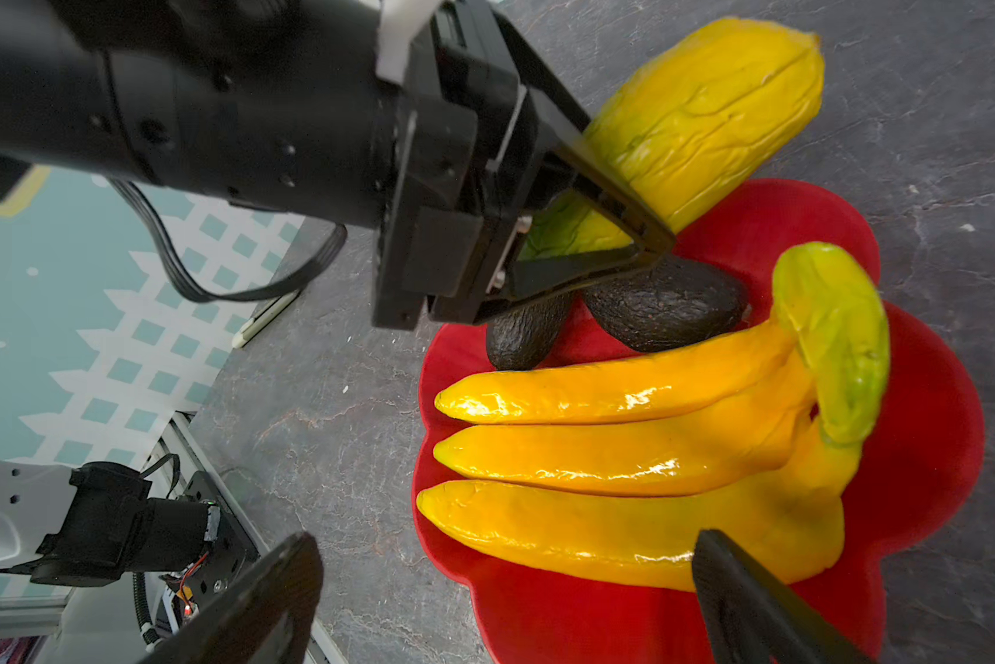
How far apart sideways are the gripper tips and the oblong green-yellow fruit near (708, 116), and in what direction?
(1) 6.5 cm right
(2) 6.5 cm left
(1) 6.5 cm right
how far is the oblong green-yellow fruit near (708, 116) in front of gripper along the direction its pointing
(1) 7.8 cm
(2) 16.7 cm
(1) 7.8 cm
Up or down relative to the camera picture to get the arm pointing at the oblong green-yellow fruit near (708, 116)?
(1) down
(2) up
(2) up
